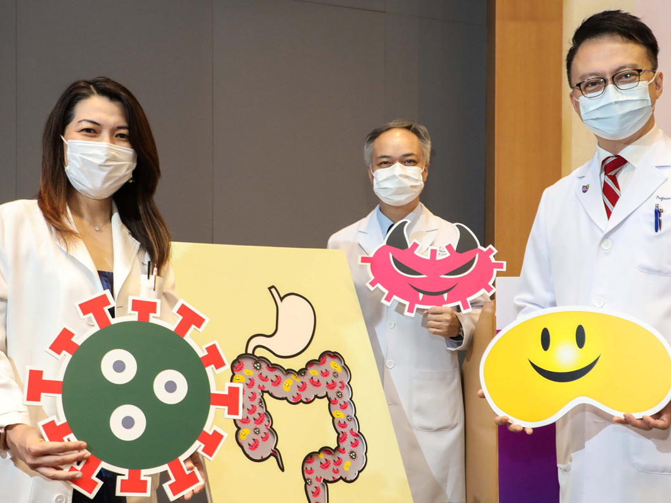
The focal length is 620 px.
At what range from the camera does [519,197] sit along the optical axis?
341cm

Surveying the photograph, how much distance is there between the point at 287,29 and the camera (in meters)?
3.50

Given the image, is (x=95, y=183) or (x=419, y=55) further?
(x=419, y=55)

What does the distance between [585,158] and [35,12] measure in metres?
2.97

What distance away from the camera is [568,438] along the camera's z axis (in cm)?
170

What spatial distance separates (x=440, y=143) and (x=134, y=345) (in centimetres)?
271

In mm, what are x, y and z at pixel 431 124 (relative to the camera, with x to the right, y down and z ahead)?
(580, -771, 3725)

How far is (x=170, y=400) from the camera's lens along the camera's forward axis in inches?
56.8

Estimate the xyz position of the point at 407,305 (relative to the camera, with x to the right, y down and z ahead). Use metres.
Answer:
(0.25, 0.19, 2.18)

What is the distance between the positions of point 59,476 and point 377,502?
0.88 meters

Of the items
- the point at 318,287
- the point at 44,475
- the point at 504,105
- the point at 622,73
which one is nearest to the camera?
the point at 44,475

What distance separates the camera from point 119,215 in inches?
72.3

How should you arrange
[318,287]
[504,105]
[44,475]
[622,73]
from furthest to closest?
[504,105]
[318,287]
[622,73]
[44,475]

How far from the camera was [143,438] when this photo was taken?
1.41 metres

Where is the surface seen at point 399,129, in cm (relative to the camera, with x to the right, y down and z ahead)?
(26, -50, 255)

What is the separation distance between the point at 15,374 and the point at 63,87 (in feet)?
6.46

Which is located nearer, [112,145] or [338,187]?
[112,145]

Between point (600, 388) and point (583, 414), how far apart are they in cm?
22

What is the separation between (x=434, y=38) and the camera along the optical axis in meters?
3.73

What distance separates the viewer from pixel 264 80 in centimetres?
347

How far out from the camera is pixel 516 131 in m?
3.42

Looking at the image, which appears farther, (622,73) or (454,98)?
(454,98)

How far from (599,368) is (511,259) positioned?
6.44ft
